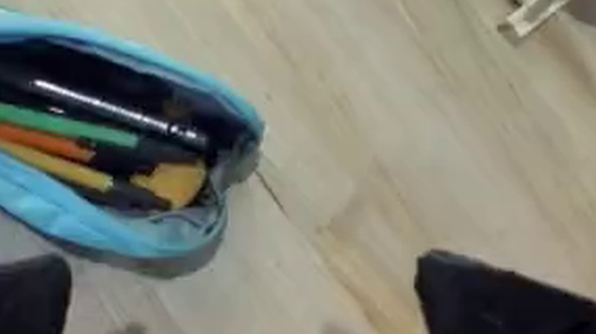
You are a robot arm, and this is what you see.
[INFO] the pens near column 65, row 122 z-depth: 40.1 cm
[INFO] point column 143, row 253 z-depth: 37.0 cm
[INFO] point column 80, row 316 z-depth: 41.8 cm
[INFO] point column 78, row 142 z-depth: 40.1 cm
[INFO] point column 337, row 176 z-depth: 46.9 cm
